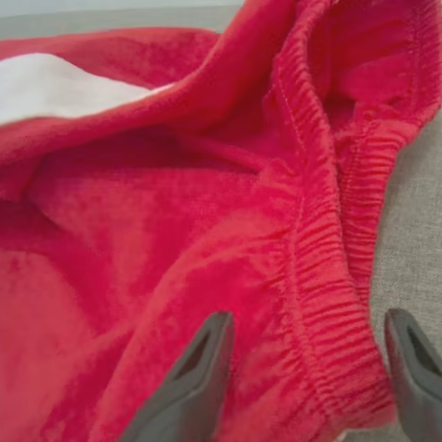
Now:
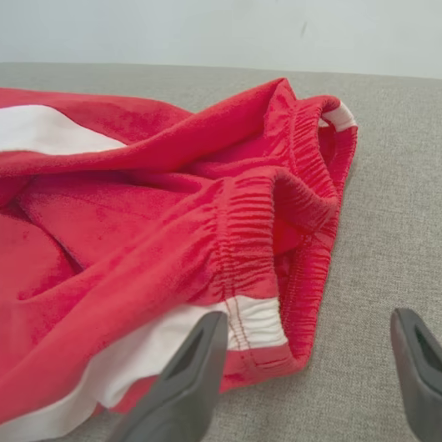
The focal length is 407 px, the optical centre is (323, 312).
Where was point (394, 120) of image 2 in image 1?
out of view
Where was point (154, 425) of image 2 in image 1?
on the gripper
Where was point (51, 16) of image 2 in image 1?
out of view
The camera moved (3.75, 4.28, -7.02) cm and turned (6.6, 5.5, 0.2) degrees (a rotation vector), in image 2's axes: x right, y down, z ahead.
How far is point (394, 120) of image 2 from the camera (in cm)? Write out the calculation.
Match in image 1: out of view, so can't triangulate
Depth by eye: about 30.6 cm
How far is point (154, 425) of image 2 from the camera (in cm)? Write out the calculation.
Match in image 1: it moves with the camera, so can't triangulate
Depth by eye: about 7.6 cm
